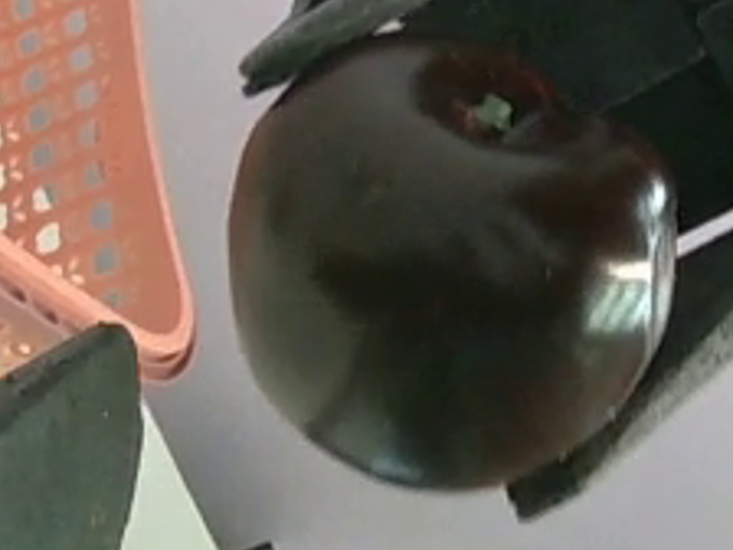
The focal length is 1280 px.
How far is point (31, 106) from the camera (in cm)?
55.3
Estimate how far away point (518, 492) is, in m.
0.183
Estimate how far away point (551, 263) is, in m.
0.158
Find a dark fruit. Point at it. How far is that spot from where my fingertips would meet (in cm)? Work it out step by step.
Where the fingertips would meet: pixel (520, 358), depth ~ 14.9 cm
Dark fruit: pixel (443, 273), depth ~ 15.6 cm
Forward = object depth - fingertip depth = 15.6 - 14.9 = 0.7 cm
Right of the fingertips ~ -1.0 cm
Down from the fingertips ~ -0.9 cm
Straight-line distance = sqrt(forward**2 + right**2 + down**2) = sqrt(0.7**2 + (-1.0)**2 + (-0.9)**2) = 1.5 cm
